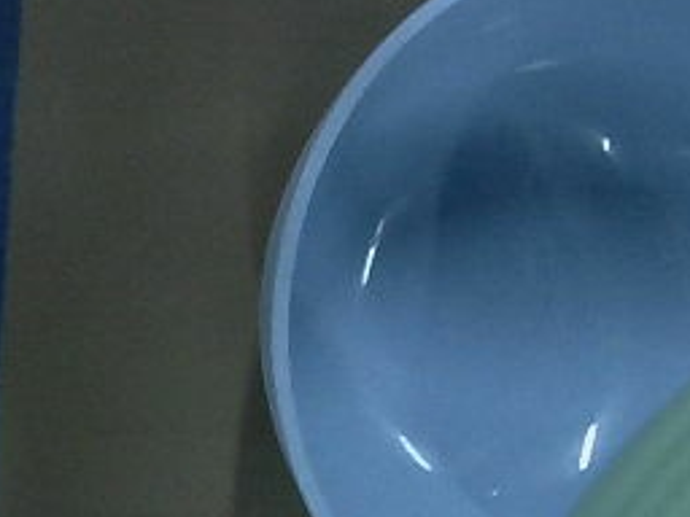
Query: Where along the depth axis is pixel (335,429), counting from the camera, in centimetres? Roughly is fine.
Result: around 28 centimetres
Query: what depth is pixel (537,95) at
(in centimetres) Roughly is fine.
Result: around 29 centimetres
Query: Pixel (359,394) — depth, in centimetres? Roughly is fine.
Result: around 29 centimetres
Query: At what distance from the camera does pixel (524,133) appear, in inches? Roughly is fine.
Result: around 12 inches
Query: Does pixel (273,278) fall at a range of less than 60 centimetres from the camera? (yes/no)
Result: yes
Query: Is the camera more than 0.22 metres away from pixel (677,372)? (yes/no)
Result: yes
